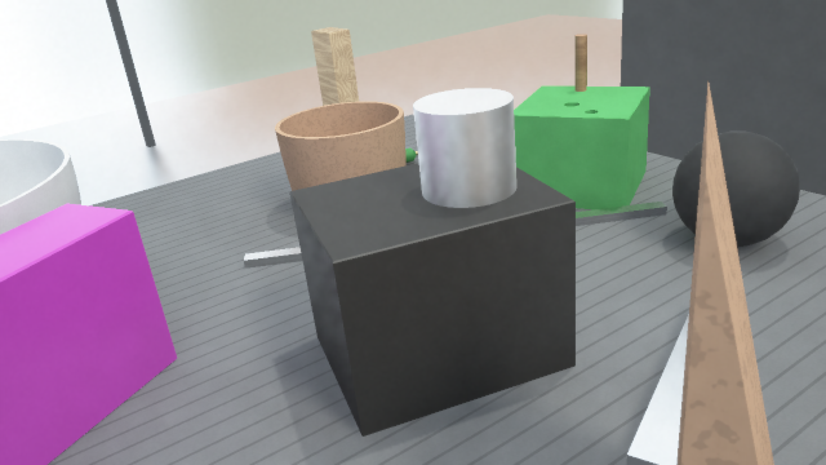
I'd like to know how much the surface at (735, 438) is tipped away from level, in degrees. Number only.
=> 90
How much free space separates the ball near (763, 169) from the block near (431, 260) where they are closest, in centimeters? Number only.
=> 9.6
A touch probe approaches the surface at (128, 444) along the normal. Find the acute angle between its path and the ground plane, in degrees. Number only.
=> 90
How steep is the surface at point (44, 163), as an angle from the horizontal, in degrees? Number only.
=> 86
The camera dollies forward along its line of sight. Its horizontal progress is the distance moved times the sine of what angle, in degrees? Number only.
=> 65
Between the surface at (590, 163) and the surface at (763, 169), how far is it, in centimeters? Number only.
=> 9.9
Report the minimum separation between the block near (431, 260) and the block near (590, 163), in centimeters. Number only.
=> 10.1
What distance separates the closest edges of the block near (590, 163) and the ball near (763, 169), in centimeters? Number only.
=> 3.2
